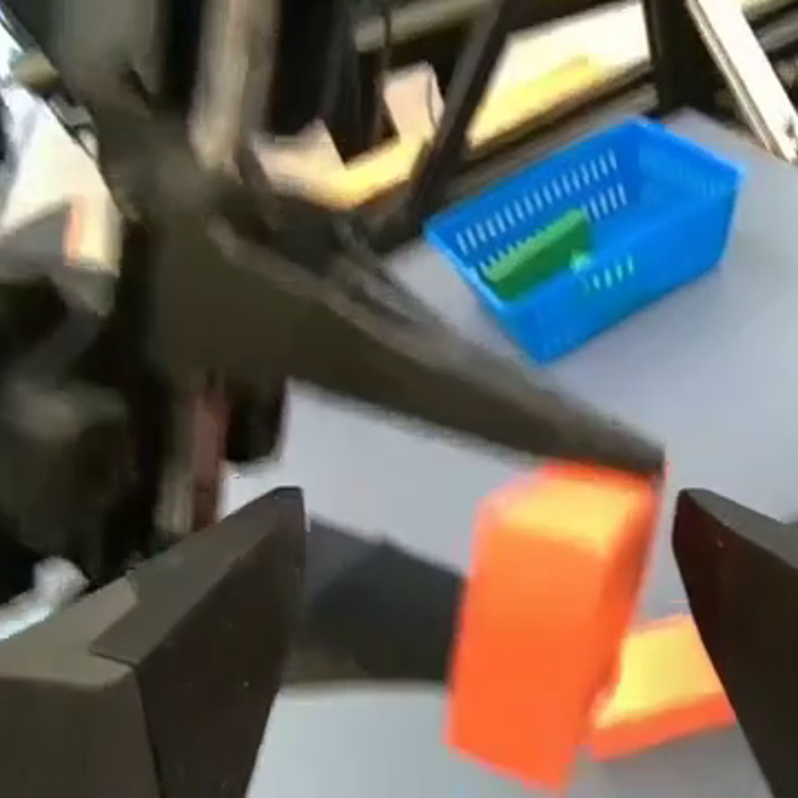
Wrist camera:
sideways offset the small salmon-orange plastic cuboid block at 548,615 vs gripper
Answer in millimeters. A rough figure will do.
6 mm right to line up with the small salmon-orange plastic cuboid block at 548,615.

